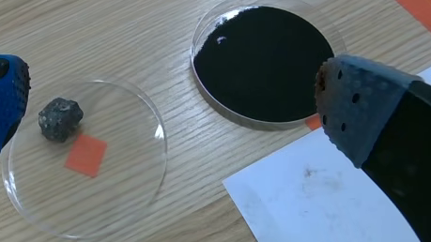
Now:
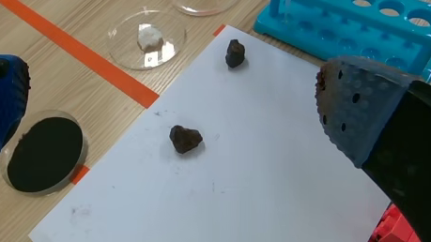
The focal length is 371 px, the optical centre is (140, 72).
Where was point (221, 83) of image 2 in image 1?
out of view
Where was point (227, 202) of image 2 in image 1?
out of view
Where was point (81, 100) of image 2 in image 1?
out of view
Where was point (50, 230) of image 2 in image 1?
[263, 188]
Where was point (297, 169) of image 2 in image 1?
out of view
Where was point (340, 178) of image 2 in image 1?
out of view
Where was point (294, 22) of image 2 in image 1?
out of view
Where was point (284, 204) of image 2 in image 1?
out of view
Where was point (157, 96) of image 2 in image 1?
out of view
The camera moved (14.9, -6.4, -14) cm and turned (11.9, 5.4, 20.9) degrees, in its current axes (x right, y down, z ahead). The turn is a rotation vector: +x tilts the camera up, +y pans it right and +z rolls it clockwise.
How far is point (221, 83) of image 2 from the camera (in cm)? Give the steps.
Match in image 1: out of view, so can't triangulate
Estimated depth: about 37.4 cm
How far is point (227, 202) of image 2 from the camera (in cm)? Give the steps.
Match in image 1: out of view, so can't triangulate
Estimated depth: about 30.3 cm
